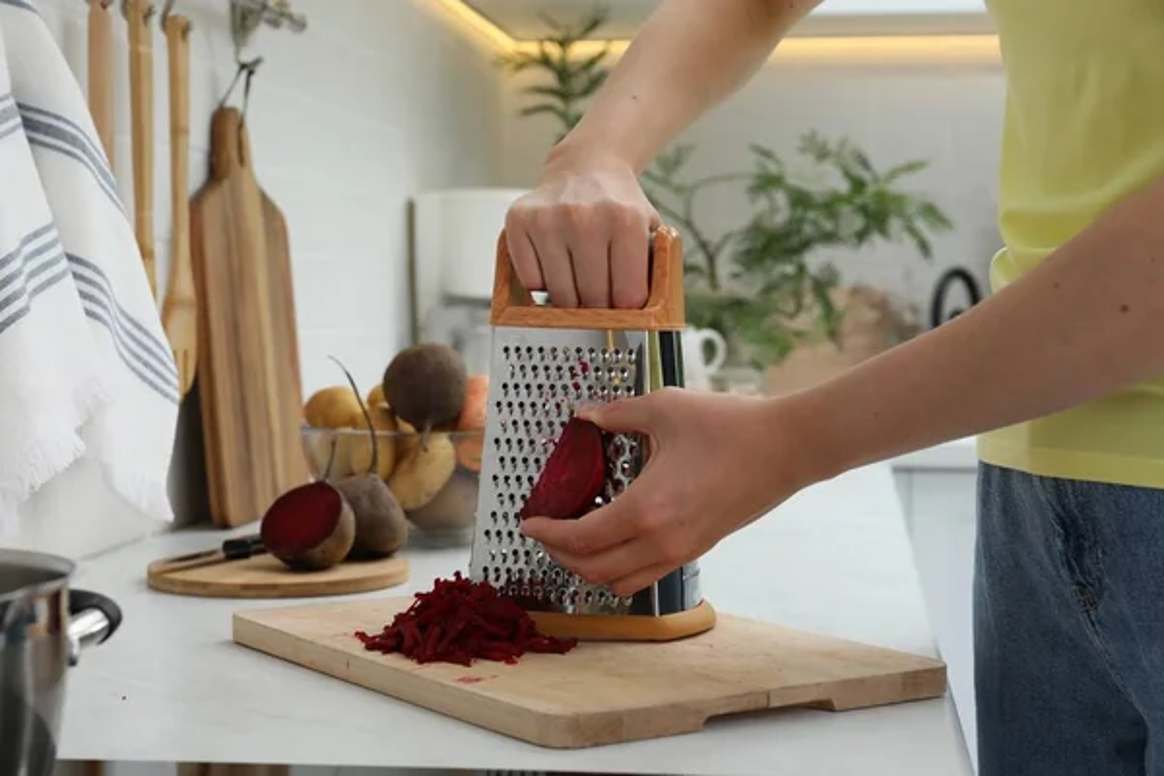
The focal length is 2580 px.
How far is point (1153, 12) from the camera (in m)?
1.415
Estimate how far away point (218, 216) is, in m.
2.209
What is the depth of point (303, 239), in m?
2.596
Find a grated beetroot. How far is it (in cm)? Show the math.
Pixel: (462, 627)
Edges: (357, 631), (577, 641)
Span in the image = sqrt((577 - 357)^2 + (641 - 631)^2) = 220 px
Real span: about 12.7 cm
Depth = focal length * real span / span in the image = 2580 * 12.7 / 220 = 148.9 cm
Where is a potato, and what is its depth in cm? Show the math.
Pixel: (423, 472)
Edges: (400, 505), (449, 439)
Span in the image = sqrt((449 - 400)^2 + (505 - 439)^2) = 82 px
Real span: about 6.4 cm
Depth = focal length * real span / span in the image = 2580 * 6.4 / 82 = 201.4 cm
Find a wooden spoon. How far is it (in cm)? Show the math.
Pixel: (181, 208)
Edges: (177, 18), (185, 394)
Span in the image = sqrt((185 - 177)^2 + (394 - 18)^2) = 376 px
Real span: about 30.6 cm
Depth = focal length * real span / span in the image = 2580 * 30.6 / 376 = 210.0 cm
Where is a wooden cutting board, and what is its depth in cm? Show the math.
Pixel: (600, 678)
Edges: (239, 643), (943, 689)
Span in the image = sqrt((943 - 239)^2 + (689 - 643)^2) = 706 px
Real span: about 39.5 cm
Depth = focal length * real span / span in the image = 2580 * 39.5 / 706 = 144.3 cm
